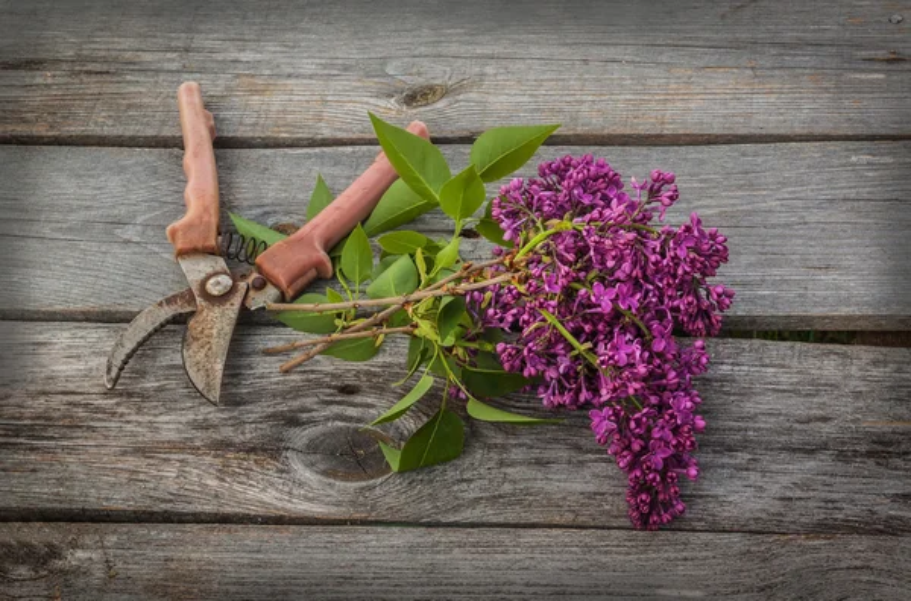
(1) Which is the longer object end to end, the pruning shears or the purple lilac blossom?
Solution: pruning shears
(2) Ignore everything else; how wide is the purple lilac blossom? In mm, please. Number only.
Solution: 115
(3) ok so the pruning shears and the purple lilac blossom, which one is further away from the camera in this shot
Solution: pruning shears
(4) What's the spatial distance between the pruning shears at (211, 267) and the pink handle grip at (328, 228)? In mm, please. Number only.
Solution: 68
(5) What is the longest measurement of the thin twig at (387, 299)? In mm, please. Number only.
Solution: 121
